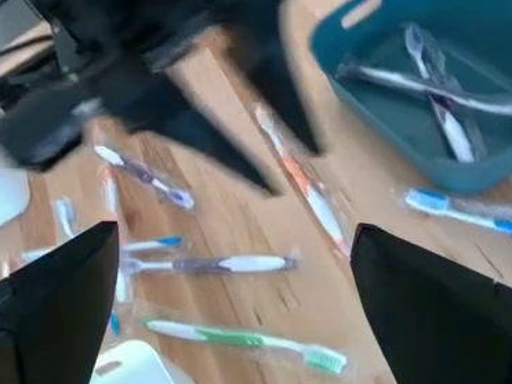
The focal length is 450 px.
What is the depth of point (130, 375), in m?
0.381
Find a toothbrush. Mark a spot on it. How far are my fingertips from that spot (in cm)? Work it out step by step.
Where the fingertips would meet: at (238, 242), depth ≈ 10.9 cm
Toothbrush: at (322, 358), depth ≈ 34.7 cm
Forward = object depth − fingertip depth = 34.7 − 10.9 = 23.8 cm
Right of the fingertips ≈ 8.9 cm
Down from the fingertips ≈ 13.1 cm
Distance = √(forward² + right² + down²) = √(23.8² + 8.9² + 13.1²) = 28.6 cm
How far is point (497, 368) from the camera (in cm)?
6.2
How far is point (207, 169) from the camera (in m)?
0.487
